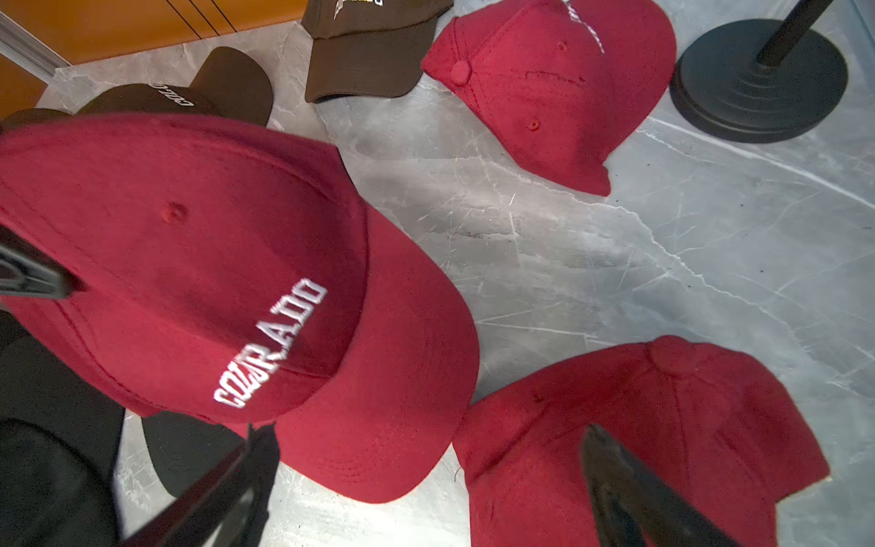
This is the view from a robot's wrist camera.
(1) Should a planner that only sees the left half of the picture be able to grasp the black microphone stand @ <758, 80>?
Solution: no
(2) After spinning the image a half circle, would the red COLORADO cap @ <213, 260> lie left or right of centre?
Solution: right
